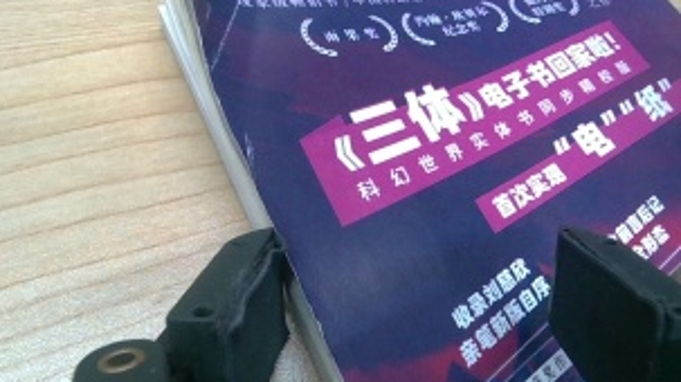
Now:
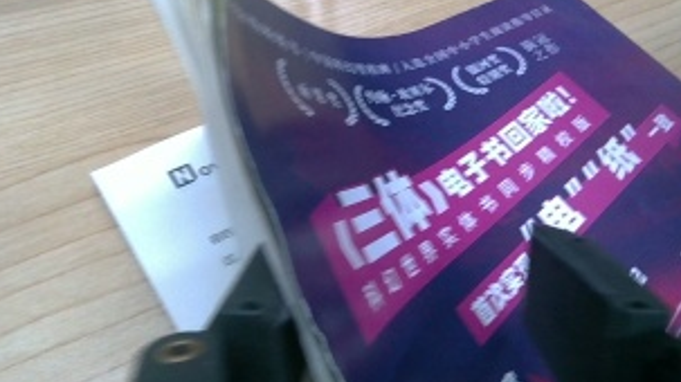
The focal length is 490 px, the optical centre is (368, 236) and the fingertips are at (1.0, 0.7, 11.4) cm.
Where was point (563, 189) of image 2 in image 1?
[598, 118]
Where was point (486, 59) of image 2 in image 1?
out of view
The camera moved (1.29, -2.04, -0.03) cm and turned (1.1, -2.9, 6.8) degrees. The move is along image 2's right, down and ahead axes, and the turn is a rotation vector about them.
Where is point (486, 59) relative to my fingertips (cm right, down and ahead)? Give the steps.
Match in image 1: out of view, so can't triangulate
Depth by eye ≈ 16.2 cm
Right of the camera = (x - centre x) * depth / focal length = (486 - 368) * 16.2 / 490 = 3.9 cm
Down from the camera = (y - centre y) * depth / focal length = (59 - 236) * 16.2 / 490 = -5.9 cm
From the fingertips = (right, down, depth) - fingertips = (3.9, -5.9, 16.2) - (1.0, 0.7, 11.4) = (2.9, -6.6, 4.8) cm
Would closing now pinch that exact spot? no
